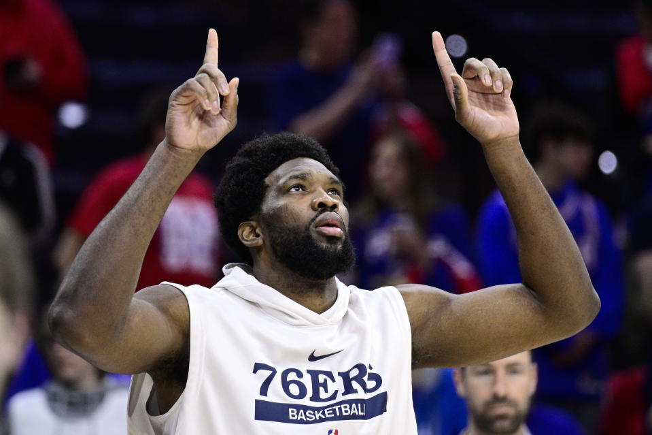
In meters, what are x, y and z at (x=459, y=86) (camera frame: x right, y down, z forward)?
(0.38, -0.37, 6.19)

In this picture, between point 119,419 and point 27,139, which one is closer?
point 119,419

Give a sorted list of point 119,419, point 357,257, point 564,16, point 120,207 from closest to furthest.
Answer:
point 120,207
point 119,419
point 357,257
point 564,16

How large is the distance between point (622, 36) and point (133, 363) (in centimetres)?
1082

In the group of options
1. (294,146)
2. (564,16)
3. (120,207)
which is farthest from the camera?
(564,16)

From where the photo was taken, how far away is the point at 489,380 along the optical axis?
8.34 meters

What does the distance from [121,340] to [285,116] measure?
271 inches

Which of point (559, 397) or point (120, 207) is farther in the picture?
point (559, 397)

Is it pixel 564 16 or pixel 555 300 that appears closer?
pixel 555 300

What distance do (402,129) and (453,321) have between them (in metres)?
6.10

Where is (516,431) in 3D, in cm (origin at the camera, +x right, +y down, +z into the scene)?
(73, 81, 829)

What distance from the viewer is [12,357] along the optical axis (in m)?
9.08

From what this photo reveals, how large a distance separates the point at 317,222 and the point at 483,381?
7.07 ft

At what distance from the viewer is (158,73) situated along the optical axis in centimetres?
1549

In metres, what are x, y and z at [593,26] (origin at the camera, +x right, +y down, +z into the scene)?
(2.00, -1.42, 16.27)

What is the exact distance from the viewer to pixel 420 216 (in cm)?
1177

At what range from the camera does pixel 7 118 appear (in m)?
12.6

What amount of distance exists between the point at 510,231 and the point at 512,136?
4764 mm

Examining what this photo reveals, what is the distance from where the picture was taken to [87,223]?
11516 mm

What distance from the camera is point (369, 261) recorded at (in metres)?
11.6

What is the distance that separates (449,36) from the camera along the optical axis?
13.2m

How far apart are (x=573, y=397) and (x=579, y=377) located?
0.11m

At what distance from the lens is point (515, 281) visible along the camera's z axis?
10.8m
